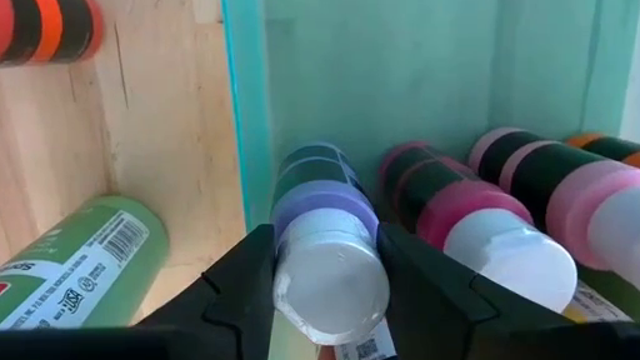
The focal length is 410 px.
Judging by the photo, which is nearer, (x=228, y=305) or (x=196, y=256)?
(x=228, y=305)

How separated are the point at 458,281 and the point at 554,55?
0.520 ft

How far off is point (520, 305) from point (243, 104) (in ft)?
0.47

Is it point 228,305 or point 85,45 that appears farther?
point 85,45

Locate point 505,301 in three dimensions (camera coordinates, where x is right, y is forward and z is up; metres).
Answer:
(0.030, 0.068, -0.020)

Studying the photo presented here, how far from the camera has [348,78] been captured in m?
0.18

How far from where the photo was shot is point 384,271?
9.2 centimetres

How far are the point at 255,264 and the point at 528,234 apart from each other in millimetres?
70

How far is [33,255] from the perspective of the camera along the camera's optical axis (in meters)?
0.13

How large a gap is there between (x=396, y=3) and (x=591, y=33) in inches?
3.54

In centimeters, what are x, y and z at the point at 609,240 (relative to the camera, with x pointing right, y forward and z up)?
(8.0, 11.7, -1.7)

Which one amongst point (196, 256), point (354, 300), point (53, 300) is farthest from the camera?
point (196, 256)

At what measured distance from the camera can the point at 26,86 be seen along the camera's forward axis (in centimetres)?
17.2

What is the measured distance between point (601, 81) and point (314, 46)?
135 mm

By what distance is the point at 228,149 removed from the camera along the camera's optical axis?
18.9cm

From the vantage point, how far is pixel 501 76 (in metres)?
0.19

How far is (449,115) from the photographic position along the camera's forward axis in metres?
0.19

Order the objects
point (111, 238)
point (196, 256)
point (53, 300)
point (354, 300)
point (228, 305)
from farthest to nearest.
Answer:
point (196, 256)
point (111, 238)
point (53, 300)
point (354, 300)
point (228, 305)

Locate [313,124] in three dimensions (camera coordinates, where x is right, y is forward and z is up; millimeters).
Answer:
(-4, 189, 26)

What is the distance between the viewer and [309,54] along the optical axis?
179 mm

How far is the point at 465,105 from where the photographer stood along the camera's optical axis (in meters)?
0.19

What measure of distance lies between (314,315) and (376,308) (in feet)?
0.05

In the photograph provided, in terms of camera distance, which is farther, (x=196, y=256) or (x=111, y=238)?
(x=196, y=256)
